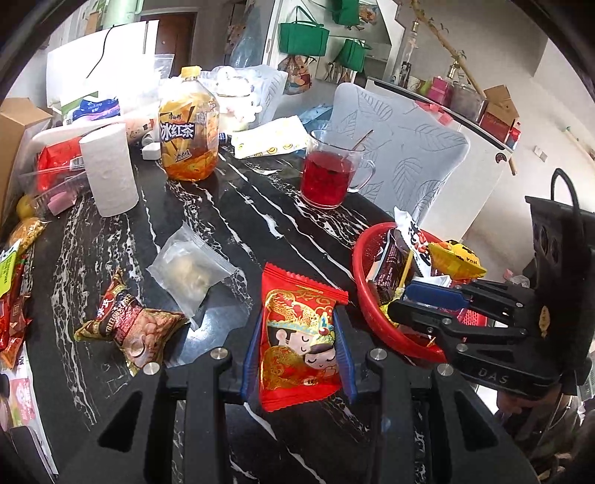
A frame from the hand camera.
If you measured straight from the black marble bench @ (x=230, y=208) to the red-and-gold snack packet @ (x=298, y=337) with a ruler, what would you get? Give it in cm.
Roughly 26.1 centimeters in a straight line.

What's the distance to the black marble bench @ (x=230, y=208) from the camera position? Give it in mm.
It's roughly 321 millimeters from the lens.

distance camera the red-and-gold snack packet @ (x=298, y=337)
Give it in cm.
Depth: 10.2 centimeters.

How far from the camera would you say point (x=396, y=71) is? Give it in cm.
I'd say 119.5 centimeters.

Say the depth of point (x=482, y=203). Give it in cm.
Looks like 113.8 centimeters.

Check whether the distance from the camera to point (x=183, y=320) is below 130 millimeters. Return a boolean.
False

